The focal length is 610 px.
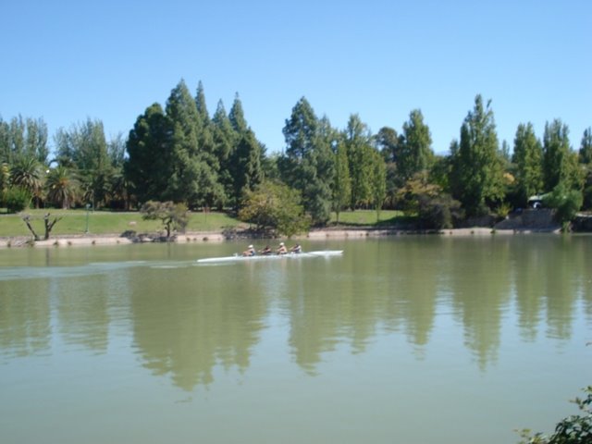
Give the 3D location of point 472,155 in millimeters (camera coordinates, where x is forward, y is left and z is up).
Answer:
(67250, -19315, 7249)

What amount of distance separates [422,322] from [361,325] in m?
1.71

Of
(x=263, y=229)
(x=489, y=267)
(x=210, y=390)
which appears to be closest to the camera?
(x=210, y=390)

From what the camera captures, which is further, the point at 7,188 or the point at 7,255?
the point at 7,188

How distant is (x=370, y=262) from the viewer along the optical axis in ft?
110

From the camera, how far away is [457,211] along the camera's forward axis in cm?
6594

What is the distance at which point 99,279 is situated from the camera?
2633 cm

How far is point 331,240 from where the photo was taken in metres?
58.2

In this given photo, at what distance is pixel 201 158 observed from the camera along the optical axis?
65812 mm

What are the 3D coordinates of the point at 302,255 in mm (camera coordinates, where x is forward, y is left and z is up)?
(36156, -409, -1990)

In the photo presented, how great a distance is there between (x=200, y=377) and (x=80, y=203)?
210ft

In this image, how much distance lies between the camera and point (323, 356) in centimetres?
1309

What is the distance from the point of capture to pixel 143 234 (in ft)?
181

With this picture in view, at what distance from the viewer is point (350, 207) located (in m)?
76.4

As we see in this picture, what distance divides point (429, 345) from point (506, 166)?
71.1m

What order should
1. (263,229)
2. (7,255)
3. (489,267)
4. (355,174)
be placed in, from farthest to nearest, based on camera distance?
(355,174) > (263,229) > (7,255) > (489,267)

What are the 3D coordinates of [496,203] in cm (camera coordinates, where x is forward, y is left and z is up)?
(7100, -2318, 219)

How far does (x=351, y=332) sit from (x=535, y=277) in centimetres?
1374

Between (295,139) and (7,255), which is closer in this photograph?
(7,255)

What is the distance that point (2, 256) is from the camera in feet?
127

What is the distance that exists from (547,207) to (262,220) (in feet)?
102

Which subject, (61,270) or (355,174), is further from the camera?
(355,174)

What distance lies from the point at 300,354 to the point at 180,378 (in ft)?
9.15
